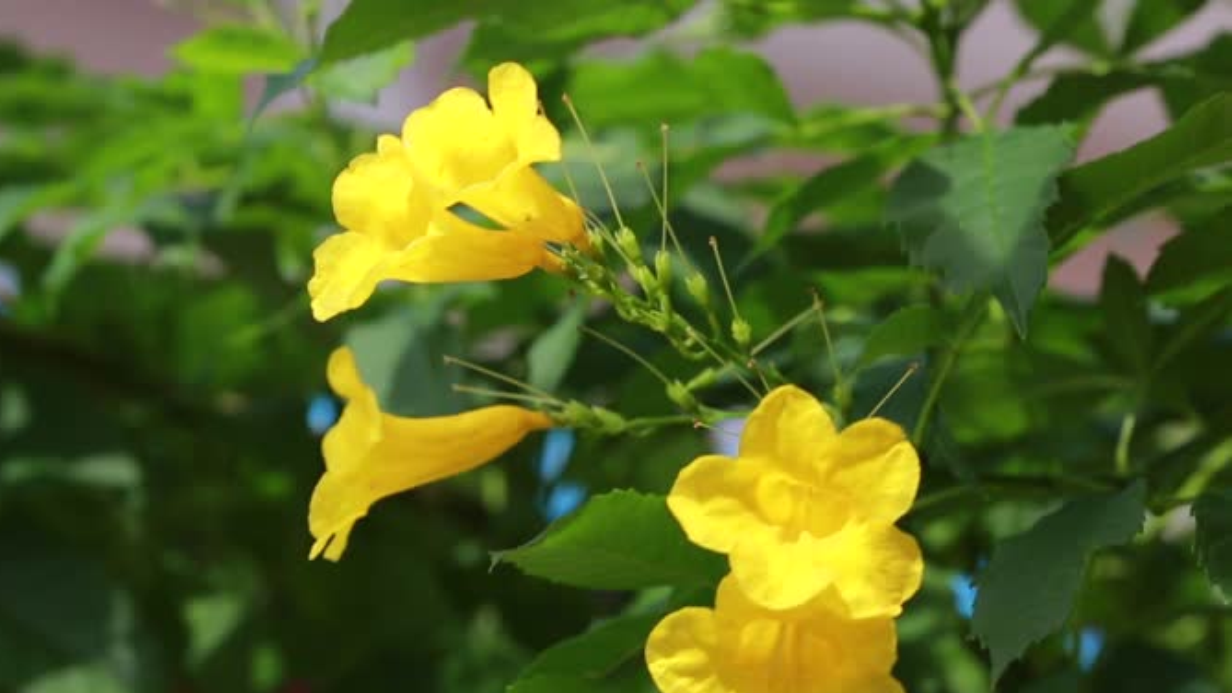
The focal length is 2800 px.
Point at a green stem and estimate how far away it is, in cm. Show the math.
Position in the image: (949, 362)
Edges: (912, 441), (984, 292)
Size in the image = sqrt((984 - 912)**2 + (441 - 292)**2) = 165 px
Actual size ~ 2.9 cm
Distance = focal length * actual size / size in the image = 2800 * 2.9 / 165 = 49.2 cm
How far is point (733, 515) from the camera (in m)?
0.450
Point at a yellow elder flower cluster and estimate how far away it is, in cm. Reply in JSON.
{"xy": [739, 507], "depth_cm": 45.2}
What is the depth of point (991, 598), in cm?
47.4
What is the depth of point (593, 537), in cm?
46.8
